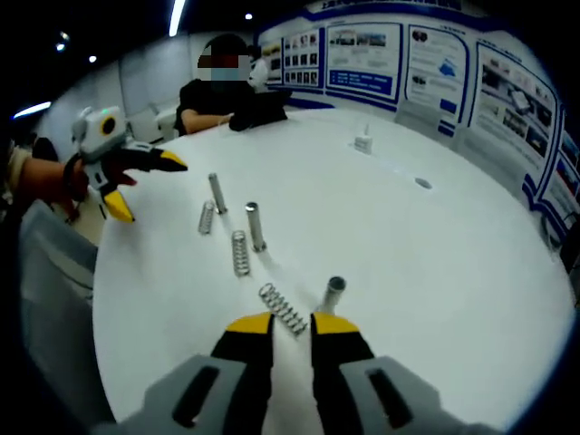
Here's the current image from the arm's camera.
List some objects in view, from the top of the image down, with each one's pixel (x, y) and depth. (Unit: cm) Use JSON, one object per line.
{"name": "black laptop", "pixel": [262, 108], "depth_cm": 56.2}
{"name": "metal cylinder", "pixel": [220, 207], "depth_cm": 24.1}
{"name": "metal spring", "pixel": [206, 219], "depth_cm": 22.8}
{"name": "metal cylinder", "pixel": [258, 243], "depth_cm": 19.5}
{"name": "metal spring", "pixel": [241, 265], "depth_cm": 18.6}
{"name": "metal cylinder", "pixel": [336, 285], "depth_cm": 11.0}
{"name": "metal spring", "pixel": [275, 302], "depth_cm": 16.0}

